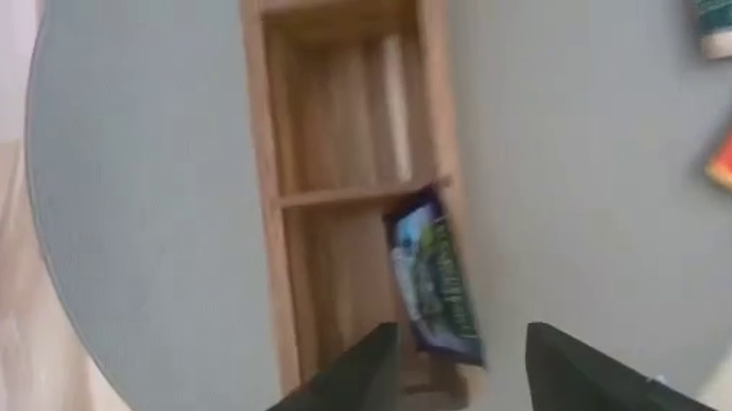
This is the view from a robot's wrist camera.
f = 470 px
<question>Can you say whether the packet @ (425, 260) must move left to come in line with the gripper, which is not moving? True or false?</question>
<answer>False.</answer>
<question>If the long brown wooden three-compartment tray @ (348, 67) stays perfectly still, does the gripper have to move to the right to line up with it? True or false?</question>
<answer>False.</answer>
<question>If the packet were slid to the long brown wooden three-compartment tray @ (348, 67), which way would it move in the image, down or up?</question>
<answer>up</answer>
